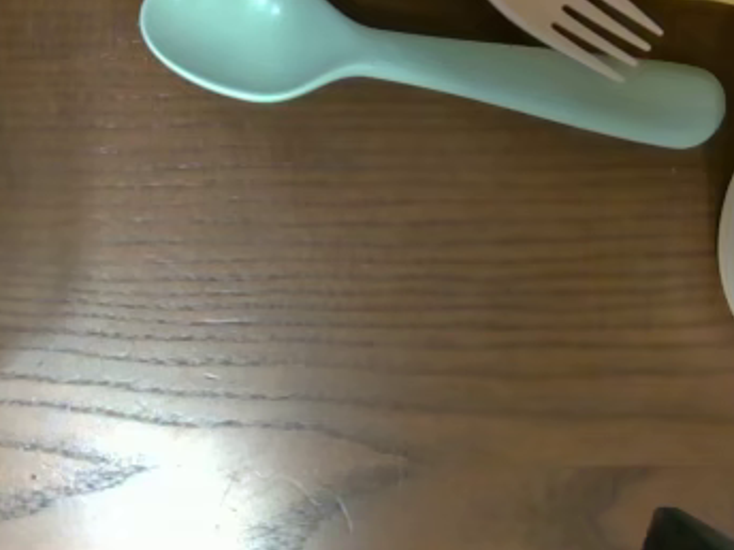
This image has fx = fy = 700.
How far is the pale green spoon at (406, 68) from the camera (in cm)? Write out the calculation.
True span ≈ 15.8 cm
Edges: (141, 10), (708, 136)
Span in the image = √((708 − 141)² + (136 − 10)²) = 581 px
Distance from the camera = focal length × true span / span in the image = 700 × 15.8 / 581 = 19.0 cm
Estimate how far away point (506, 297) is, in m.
0.208
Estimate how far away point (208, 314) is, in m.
0.209
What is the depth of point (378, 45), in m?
0.182
